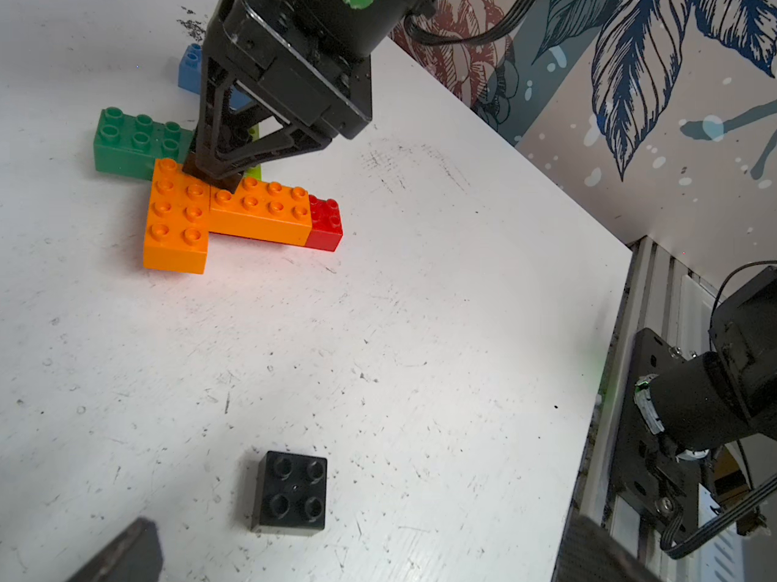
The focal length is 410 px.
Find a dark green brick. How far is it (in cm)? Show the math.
Position in the image: (131, 140)
Edges: (133, 177), (148, 116)
Size in the image = √((148 − 133)² + (177 − 116)²) = 63 px
Real size ≈ 3.6 cm
Distance = focal length × real size ÷ size in the image = 410 × 3.6 ÷ 63 = 23.4 cm
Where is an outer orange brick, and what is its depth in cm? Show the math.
Position in the image: (172, 240)
Edges: (172, 270), (183, 173)
Size in the image = √((183 − 172)² + (270 − 173)²) = 98 px
Real size ≈ 5.7 cm
Distance = focal length × real size ÷ size in the image = 410 × 5.7 ÷ 98 = 23.8 cm
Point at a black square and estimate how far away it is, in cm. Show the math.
Position in the image: (290, 480)
Edges: (257, 490), (325, 498)
Size in the image = √((325 − 257)² + (498 − 490)²) = 68 px
Real size ≈ 3.2 cm
Distance = focal length × real size ÷ size in the image = 410 × 3.2 ÷ 68 = 19.3 cm
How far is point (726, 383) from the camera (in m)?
0.307
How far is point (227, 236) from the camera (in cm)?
28.5
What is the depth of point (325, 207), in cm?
29.6
